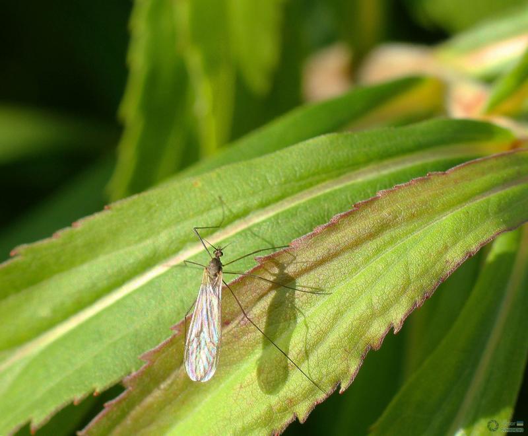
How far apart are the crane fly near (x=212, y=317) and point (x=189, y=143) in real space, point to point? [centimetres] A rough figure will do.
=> approximately 3 centimeters
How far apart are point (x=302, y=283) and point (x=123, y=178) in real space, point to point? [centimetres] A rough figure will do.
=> approximately 3 centimeters
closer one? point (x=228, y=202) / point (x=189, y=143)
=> point (x=228, y=202)
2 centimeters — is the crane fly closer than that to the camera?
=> no
